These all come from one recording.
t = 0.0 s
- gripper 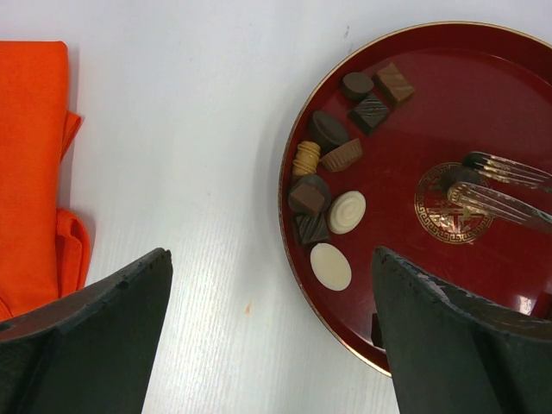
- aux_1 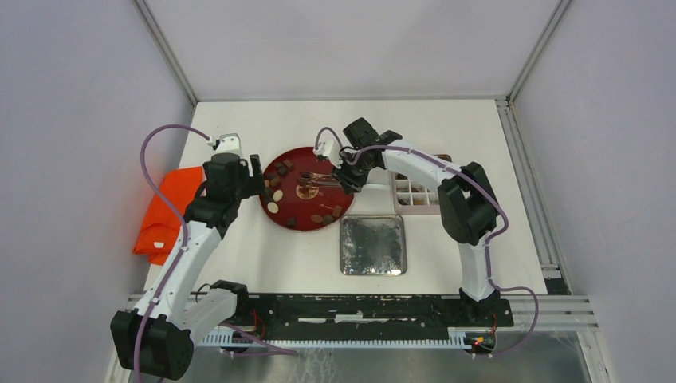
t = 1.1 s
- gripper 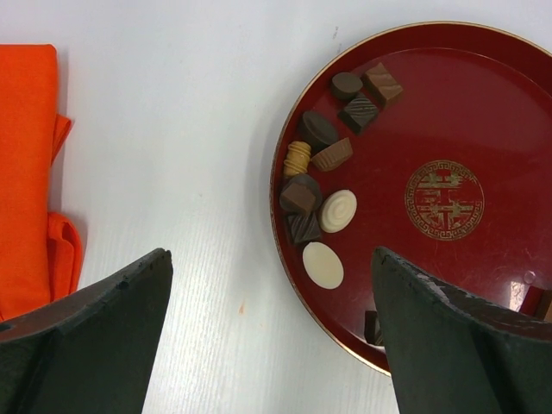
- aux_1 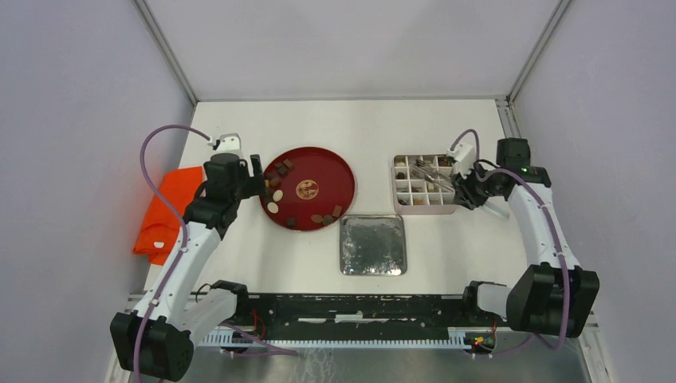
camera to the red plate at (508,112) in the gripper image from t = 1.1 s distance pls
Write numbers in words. Thirty-three centimetres.
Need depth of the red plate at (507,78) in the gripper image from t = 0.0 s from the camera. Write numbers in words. Thirty-three centimetres.
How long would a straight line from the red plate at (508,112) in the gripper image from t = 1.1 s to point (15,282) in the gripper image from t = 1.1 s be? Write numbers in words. Forty-four centimetres.
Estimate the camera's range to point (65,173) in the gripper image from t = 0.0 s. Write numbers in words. Thirty-two centimetres.
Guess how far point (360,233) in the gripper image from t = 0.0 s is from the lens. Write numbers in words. Thirty-one centimetres.
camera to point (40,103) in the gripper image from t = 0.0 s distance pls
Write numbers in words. Thirty-one centimetres.
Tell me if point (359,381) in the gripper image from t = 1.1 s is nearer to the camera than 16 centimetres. No.
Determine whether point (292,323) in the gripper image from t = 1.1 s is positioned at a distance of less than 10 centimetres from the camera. No.
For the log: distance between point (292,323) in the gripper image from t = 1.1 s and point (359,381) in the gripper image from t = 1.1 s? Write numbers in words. Seven centimetres.
